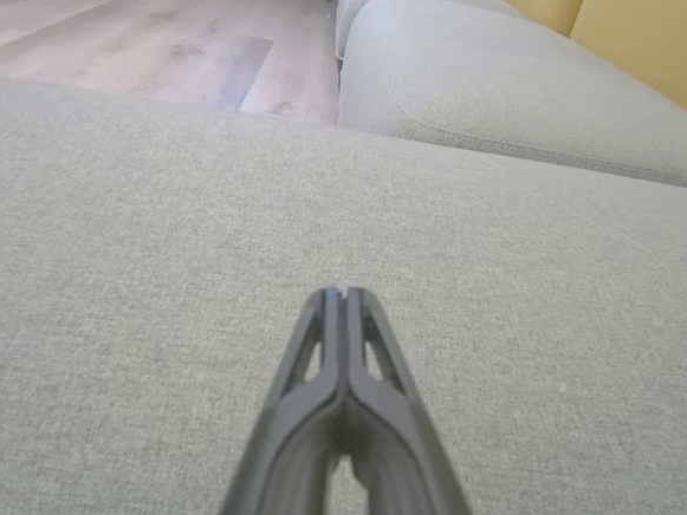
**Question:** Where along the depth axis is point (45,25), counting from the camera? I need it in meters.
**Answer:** 1.90 m

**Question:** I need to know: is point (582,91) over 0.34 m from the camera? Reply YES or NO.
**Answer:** YES

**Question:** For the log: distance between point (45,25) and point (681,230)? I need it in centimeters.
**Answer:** 208 cm

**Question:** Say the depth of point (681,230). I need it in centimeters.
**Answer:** 39 cm

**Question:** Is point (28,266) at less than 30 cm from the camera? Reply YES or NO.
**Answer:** YES

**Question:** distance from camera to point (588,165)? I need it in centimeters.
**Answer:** 68 cm

